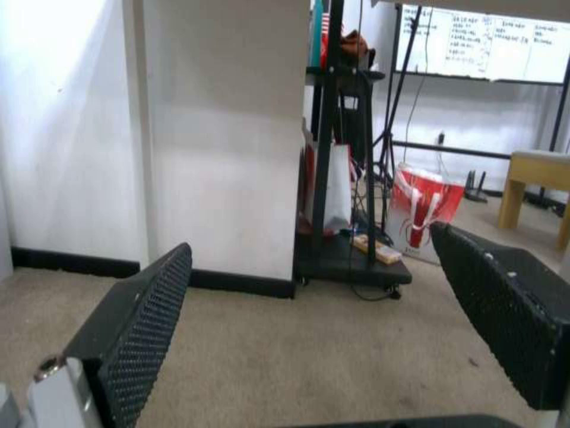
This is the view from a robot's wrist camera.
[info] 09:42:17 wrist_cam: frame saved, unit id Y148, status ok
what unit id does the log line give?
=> the log line gives the unit id as Y148.
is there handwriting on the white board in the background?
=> yes, there is
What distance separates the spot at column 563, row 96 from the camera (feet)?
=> 8.2 ft
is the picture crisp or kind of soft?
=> kind of soft and grainy
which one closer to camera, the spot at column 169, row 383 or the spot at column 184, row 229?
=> the spot at column 169, row 383
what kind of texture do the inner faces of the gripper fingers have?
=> a fine bumpy grid
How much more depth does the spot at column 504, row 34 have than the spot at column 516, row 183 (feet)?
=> 1.5 ft
